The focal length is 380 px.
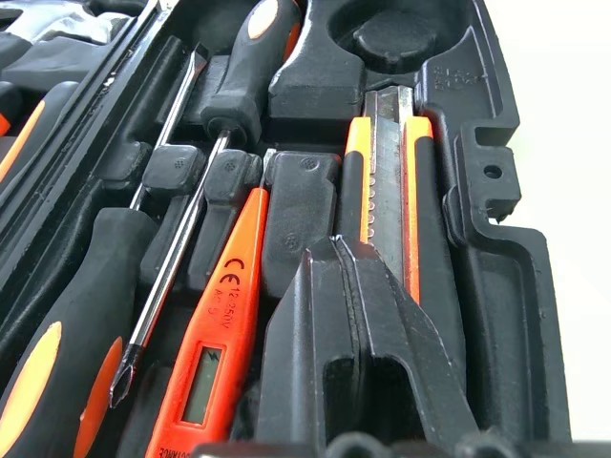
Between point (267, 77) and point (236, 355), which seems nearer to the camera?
point (236, 355)

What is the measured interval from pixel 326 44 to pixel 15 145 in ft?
0.403

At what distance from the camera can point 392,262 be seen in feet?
0.335

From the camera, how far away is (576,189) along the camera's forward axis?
0.435ft

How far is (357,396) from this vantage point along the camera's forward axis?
60 mm

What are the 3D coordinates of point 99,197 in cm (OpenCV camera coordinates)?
(-6.9, -1.1, 12.5)

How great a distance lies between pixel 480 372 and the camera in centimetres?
8.5

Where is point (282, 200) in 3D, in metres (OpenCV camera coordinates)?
(-0.007, -0.009, 0.114)

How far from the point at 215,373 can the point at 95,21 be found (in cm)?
18.8

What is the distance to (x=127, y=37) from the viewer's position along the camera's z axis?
0.166 m

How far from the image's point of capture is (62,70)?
0.163m

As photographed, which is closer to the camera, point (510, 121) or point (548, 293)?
point (548, 293)

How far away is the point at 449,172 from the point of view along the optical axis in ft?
0.373

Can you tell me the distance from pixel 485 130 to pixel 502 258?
0.041 metres

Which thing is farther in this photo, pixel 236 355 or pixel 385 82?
pixel 385 82

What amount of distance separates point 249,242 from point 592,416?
100 mm

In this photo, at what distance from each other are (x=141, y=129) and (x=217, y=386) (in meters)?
0.103

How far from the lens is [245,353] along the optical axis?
9.3cm

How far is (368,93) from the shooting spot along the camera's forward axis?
14.2cm

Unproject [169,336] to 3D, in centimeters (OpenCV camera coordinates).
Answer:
(-3.7, 2.9, 10.3)

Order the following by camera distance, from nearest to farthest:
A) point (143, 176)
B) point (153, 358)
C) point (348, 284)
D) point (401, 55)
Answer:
point (348, 284) → point (153, 358) → point (143, 176) → point (401, 55)

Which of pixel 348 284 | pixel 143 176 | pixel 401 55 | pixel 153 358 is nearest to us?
pixel 348 284

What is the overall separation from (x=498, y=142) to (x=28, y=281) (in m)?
0.144
